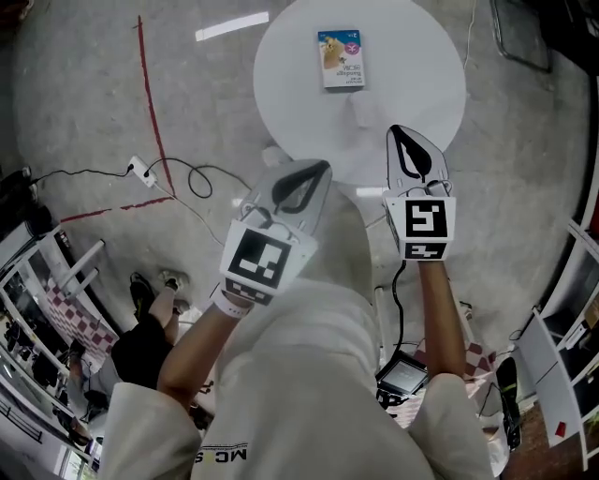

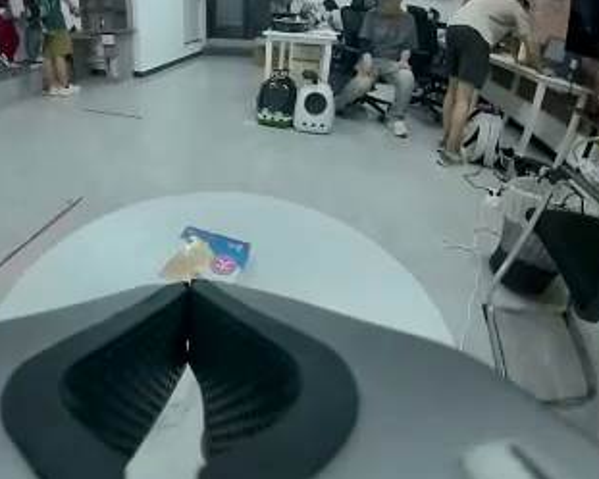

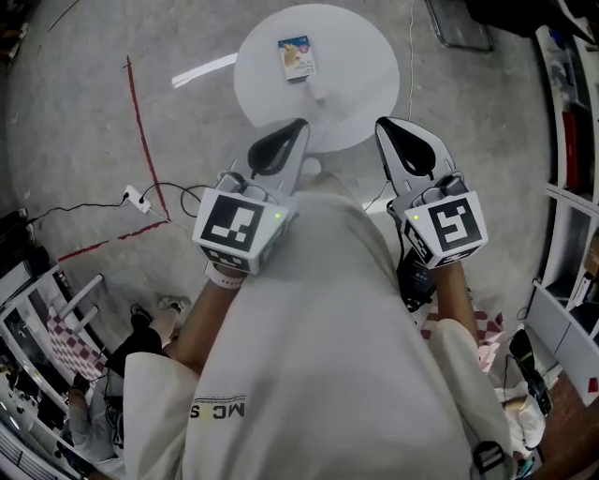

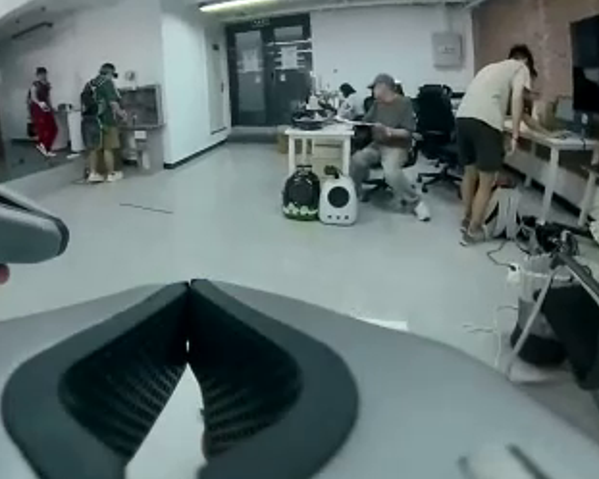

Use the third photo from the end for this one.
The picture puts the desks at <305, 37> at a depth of 1.96 metres.
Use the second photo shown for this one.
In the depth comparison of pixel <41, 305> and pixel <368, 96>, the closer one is pixel <41, 305>.
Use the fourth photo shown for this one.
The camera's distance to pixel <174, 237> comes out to 2.19 metres.
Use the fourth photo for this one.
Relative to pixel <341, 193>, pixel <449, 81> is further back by 2.20 metres.
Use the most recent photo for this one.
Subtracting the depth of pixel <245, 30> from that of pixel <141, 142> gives -0.90 metres.
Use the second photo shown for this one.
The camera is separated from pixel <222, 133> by 2.05 metres.
